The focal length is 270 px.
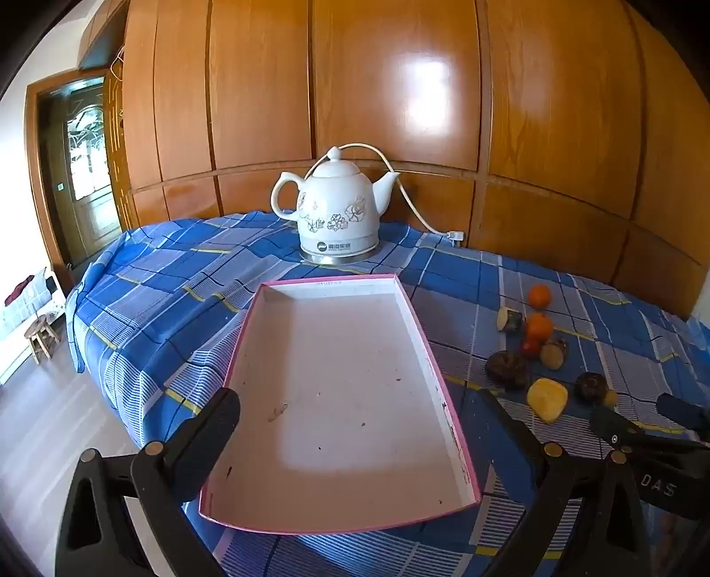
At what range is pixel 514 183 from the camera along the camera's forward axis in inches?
17.01

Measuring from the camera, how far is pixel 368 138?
50.2 cm

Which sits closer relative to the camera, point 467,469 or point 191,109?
point 467,469

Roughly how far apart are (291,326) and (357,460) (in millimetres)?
181

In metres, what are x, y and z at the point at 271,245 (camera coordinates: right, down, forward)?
(-0.163, -0.129, 0.517)

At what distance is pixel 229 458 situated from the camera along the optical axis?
181 mm

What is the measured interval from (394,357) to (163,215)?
1163 mm

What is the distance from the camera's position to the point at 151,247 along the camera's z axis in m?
0.606

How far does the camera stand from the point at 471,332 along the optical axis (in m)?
0.312

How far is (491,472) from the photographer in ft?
0.550

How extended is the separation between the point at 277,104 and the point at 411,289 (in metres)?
0.566

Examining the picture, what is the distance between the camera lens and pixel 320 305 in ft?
1.159

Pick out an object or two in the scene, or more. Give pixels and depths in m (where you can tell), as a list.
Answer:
- shallow pink-rimmed tray [413, 323]: 0.283 m
- small stool [35, 335]
- wooden panel wall [399, 89]: 0.412 m
- white ceramic kettle [335, 208]: 0.408 m
- doorway [80, 160]

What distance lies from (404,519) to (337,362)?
0.164 metres

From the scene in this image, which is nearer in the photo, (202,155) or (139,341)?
(139,341)

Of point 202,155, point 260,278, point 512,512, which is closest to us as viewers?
point 512,512

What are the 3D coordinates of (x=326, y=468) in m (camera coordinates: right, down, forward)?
(-0.020, 0.119, 0.180)

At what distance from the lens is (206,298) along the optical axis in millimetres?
378
